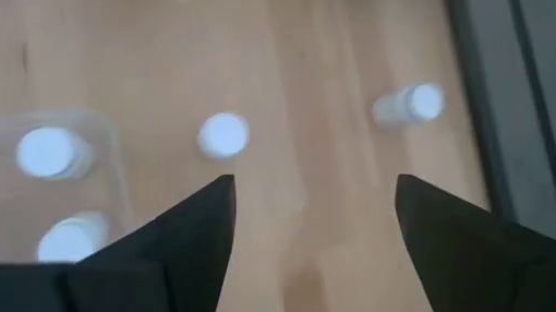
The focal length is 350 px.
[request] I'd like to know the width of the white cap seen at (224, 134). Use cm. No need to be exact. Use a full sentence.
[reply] The breadth of the white cap seen at (224, 134) is about 4 cm.
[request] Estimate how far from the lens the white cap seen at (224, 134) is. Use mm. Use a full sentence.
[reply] Seen from the camera, the white cap seen at (224, 134) lies at a depth of 306 mm.
